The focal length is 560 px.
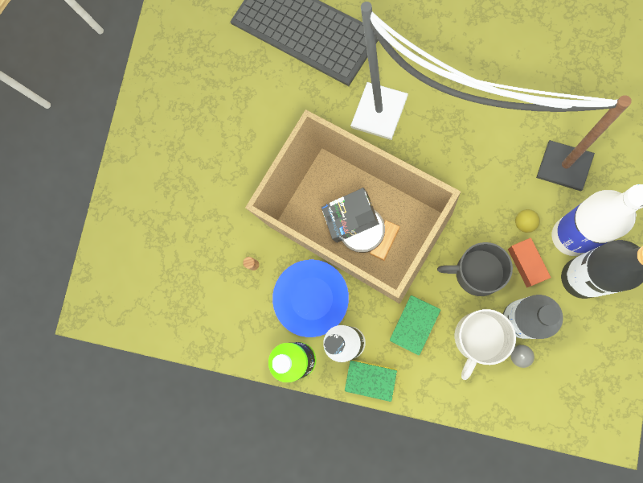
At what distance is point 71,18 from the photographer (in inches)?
92.62

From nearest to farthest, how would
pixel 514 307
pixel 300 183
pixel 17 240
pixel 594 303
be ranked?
pixel 514 307, pixel 594 303, pixel 300 183, pixel 17 240

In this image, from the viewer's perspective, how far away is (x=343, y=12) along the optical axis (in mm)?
1169

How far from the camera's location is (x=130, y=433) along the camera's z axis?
2.019m

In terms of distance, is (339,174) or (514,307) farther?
(339,174)

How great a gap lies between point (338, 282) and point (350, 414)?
0.998 m

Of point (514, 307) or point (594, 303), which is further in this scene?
point (594, 303)

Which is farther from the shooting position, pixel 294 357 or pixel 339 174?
pixel 339 174

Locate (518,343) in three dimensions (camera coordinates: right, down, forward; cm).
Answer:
(35.8, 18.4, 100.8)

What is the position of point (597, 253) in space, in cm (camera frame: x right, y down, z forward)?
(41.4, 1.9, 83.4)

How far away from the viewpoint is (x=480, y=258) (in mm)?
1039

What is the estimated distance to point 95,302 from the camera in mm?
1146

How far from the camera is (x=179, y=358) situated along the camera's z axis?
1099 millimetres

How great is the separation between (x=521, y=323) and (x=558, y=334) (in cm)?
17.3

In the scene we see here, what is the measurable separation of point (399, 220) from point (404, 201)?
0.038 meters

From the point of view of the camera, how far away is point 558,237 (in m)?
0.991

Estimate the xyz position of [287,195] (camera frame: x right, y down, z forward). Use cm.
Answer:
(-6.7, -9.0, 108.3)

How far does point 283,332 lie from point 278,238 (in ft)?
0.609

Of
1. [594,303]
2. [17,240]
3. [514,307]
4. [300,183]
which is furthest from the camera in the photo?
[17,240]

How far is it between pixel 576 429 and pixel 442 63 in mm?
664

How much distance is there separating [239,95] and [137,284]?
0.447 metres

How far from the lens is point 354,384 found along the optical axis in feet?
3.286

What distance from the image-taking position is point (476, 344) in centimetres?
101.5
